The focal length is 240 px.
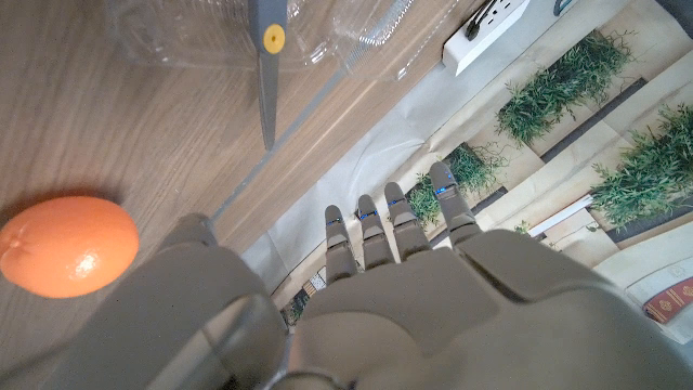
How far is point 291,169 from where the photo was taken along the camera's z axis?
1.510 feet

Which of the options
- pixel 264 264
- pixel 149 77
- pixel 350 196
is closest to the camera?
pixel 149 77

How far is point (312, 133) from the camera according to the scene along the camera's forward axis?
397 millimetres

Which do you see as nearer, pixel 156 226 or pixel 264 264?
pixel 156 226

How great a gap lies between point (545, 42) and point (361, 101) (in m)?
0.390

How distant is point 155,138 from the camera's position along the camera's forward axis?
0.204 meters

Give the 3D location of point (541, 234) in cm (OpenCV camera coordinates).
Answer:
(41.1, 6.0, 49.8)

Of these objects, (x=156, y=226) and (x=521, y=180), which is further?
(x=521, y=180)

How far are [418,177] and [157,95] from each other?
19.48 inches

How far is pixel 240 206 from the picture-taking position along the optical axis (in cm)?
44.6

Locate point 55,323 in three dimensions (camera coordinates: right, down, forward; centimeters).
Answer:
(-42.9, 16.5, 36.0)

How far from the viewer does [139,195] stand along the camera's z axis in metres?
0.249

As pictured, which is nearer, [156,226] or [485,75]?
[156,226]

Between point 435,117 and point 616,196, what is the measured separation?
34.9 centimetres

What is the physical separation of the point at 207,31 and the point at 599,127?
0.631 meters

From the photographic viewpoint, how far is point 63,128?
15.4cm

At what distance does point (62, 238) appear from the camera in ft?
0.559

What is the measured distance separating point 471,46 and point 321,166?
35.5 cm

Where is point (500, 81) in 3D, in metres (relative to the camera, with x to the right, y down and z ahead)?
(0.321, -0.227, 0.491)

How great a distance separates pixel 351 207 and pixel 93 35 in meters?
0.534

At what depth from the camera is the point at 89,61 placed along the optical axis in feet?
0.446

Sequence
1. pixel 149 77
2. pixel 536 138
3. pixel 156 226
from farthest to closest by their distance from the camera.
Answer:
pixel 536 138 > pixel 156 226 > pixel 149 77

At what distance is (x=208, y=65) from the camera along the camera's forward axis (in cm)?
18.3
